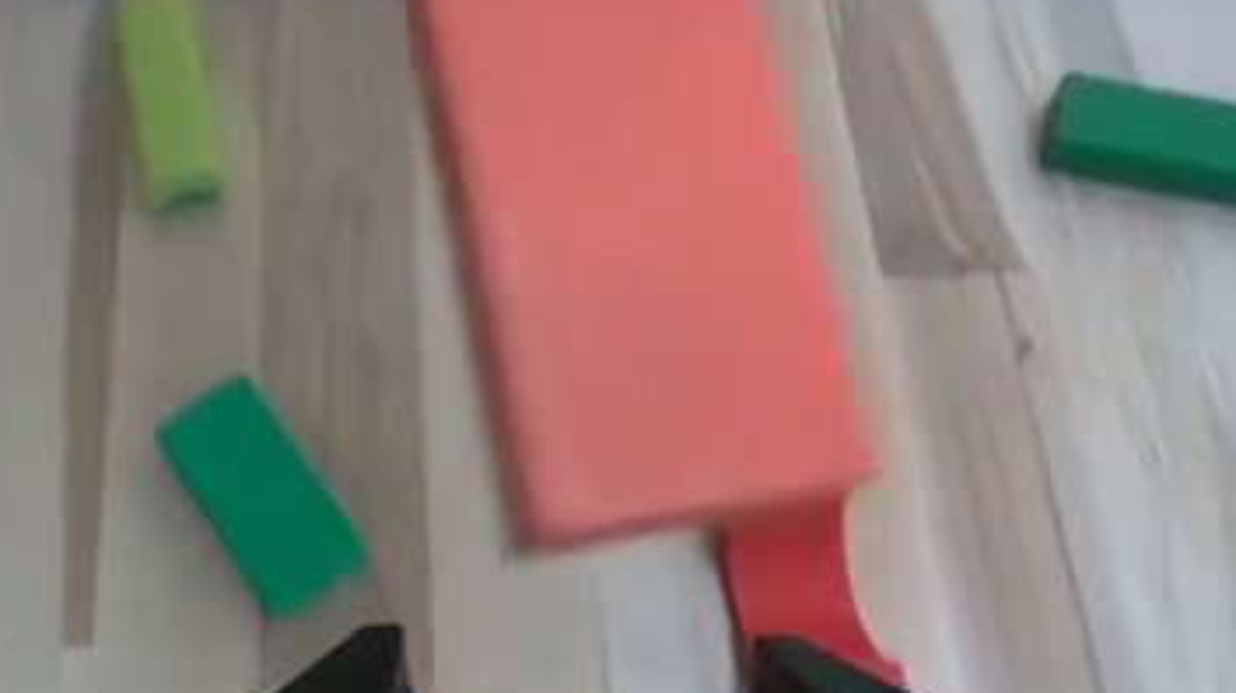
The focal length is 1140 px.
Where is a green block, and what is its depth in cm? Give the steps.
Location: (1136, 138)
Endpoints: (1184, 194), (1201, 101)
Span in pixels = √((1201 - 1184)² + (194 - 101)²) = 95 px
Real span ≈ 2.6 cm
Depth = focal length × real span / span in pixels = 1140 × 2.6 / 95 = 31.2 cm
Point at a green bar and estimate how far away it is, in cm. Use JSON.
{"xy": [162, 54], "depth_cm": 34.7}
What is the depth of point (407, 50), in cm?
35.8
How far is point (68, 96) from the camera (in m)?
0.360
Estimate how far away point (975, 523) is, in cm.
29.3
